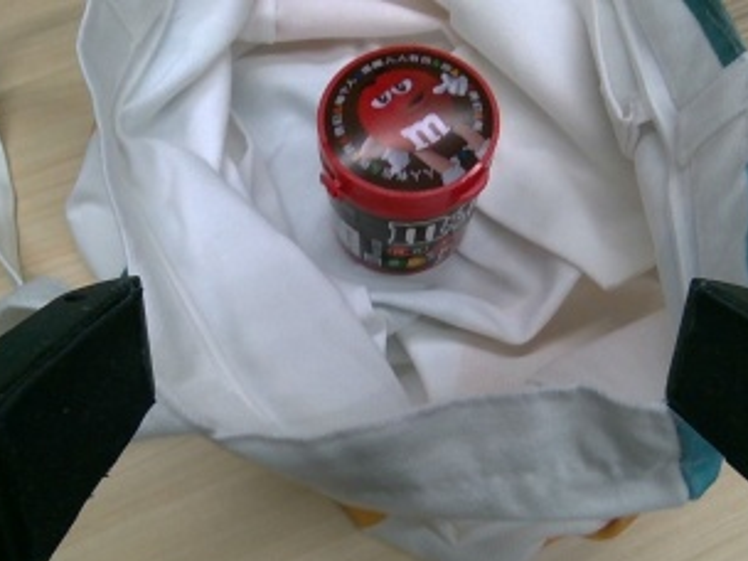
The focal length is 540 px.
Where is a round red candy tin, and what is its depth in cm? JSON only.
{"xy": [409, 109], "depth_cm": 18.5}
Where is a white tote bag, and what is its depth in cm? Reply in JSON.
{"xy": [535, 431], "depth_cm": 13.1}
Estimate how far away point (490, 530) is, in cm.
17.0
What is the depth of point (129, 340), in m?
0.084
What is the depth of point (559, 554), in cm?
21.0
